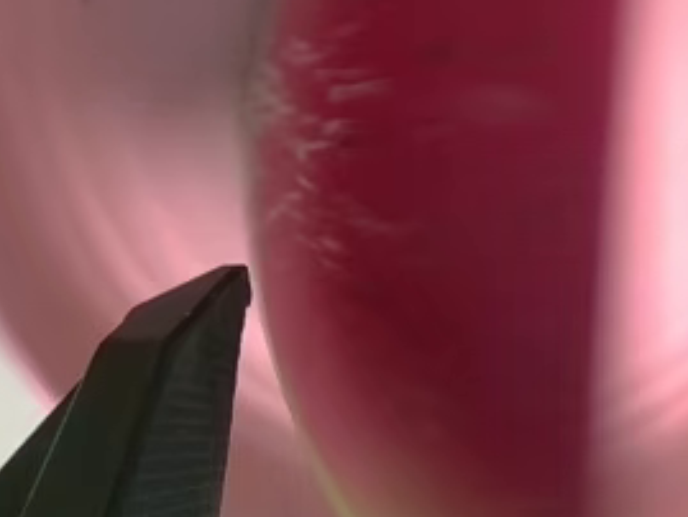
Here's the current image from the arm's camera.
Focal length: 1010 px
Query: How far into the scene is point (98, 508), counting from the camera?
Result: approximately 86 millimetres
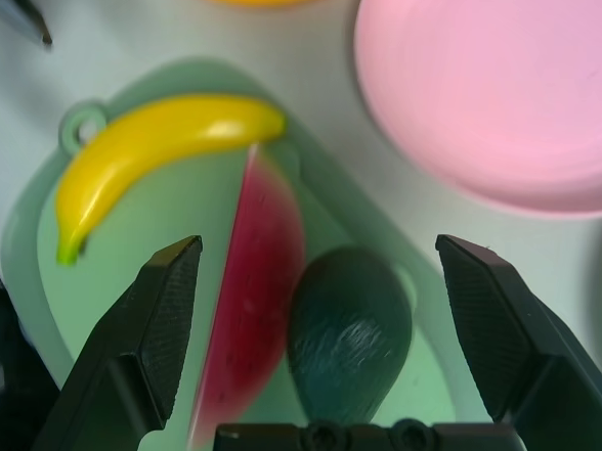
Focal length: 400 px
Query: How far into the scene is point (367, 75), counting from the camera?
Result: approximately 225 millimetres
